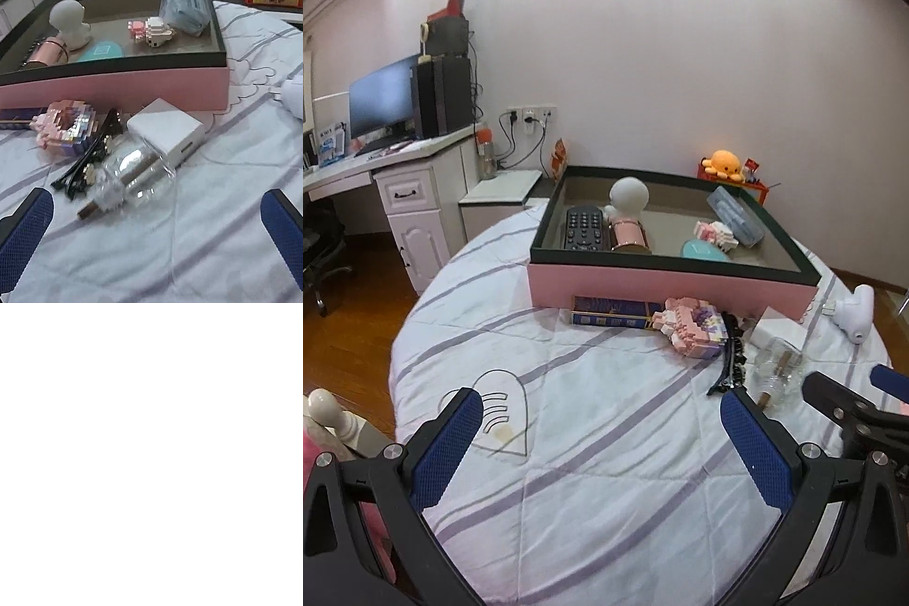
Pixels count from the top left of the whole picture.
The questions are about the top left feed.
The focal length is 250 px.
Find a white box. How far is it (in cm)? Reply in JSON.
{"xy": [166, 131], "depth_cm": 18.8}
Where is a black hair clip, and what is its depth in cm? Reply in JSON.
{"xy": [87, 159], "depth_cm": 19.4}
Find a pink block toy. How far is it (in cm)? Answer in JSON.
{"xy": [65, 127], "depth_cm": 20.7}
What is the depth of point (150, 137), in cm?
18.7
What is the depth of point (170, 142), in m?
0.180
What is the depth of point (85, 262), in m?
0.142
